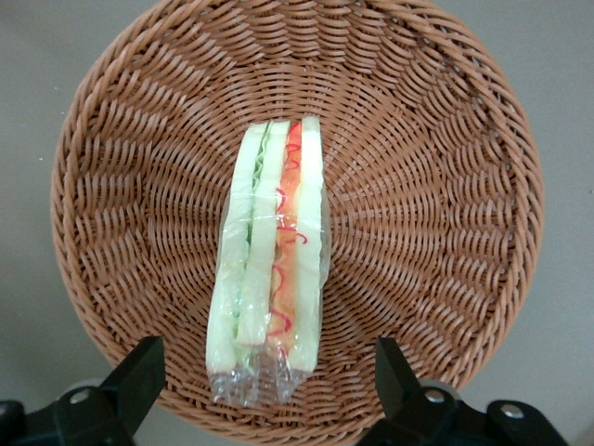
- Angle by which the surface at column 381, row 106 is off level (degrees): 6
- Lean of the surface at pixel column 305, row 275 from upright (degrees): 48
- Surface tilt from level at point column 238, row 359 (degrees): 19
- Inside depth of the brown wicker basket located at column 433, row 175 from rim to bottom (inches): 1.8
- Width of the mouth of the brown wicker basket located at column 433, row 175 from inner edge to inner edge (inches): 10.8
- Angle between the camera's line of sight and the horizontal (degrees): 80
